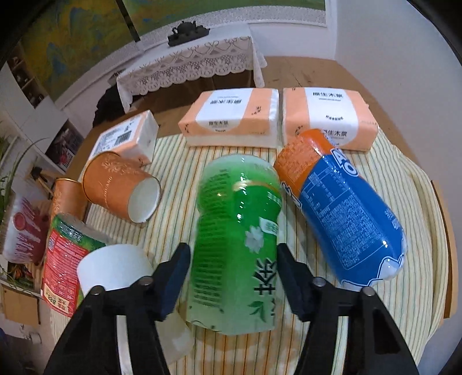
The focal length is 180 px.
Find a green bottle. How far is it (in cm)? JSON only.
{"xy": [231, 294], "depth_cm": 8.6}
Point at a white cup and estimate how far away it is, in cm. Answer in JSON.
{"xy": [113, 267], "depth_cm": 10.2}
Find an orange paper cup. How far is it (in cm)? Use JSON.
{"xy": [114, 183], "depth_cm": 15.2}
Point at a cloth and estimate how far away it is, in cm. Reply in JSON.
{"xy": [228, 50], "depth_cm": 56.3}
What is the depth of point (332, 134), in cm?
16.1
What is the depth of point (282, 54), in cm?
105.4
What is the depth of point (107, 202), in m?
0.153
